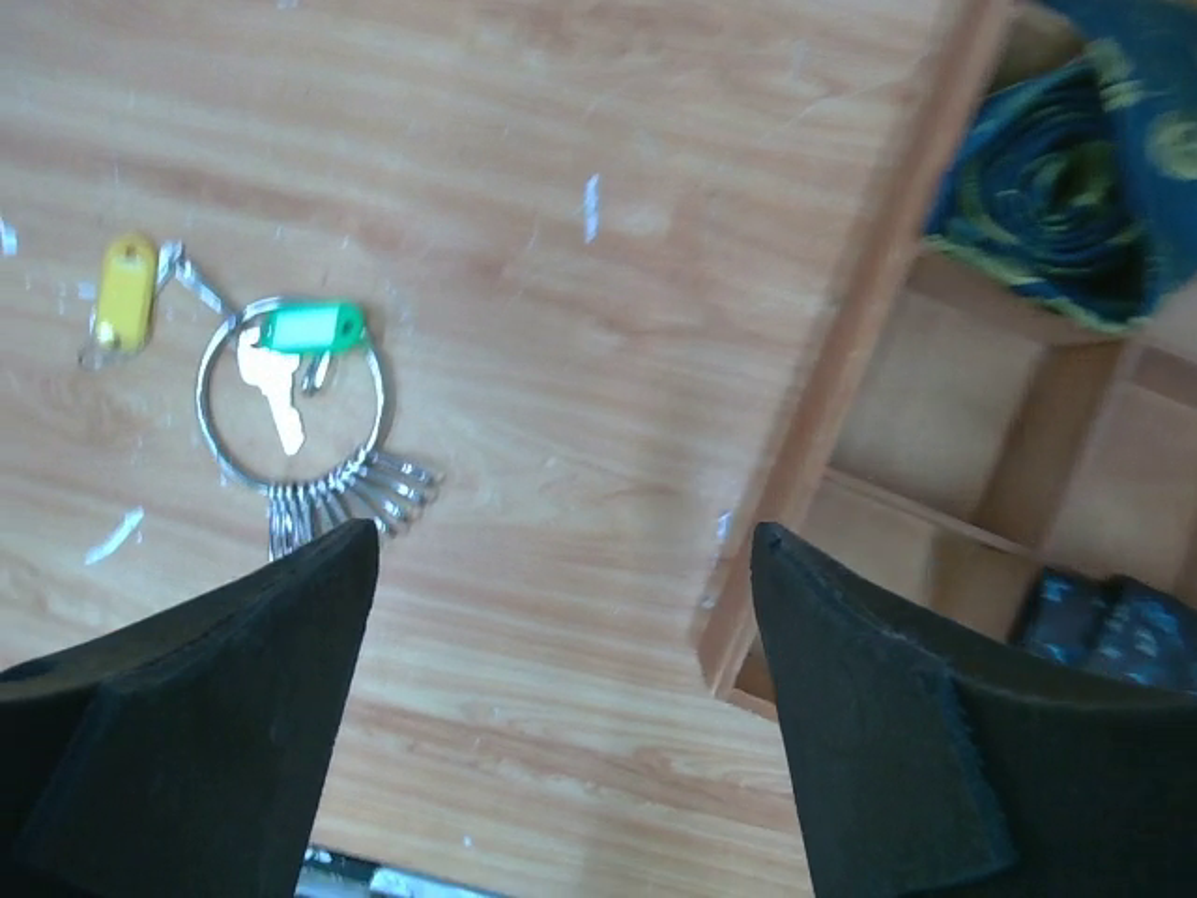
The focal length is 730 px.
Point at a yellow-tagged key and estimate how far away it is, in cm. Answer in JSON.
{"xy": [131, 260], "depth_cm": 30.7}
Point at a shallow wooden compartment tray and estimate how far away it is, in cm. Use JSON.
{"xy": [979, 440], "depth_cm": 29.7}
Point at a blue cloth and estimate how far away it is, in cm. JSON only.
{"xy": [1067, 197], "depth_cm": 26.0}
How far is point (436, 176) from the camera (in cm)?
30.4
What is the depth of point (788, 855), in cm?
31.0
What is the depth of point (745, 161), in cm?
30.0
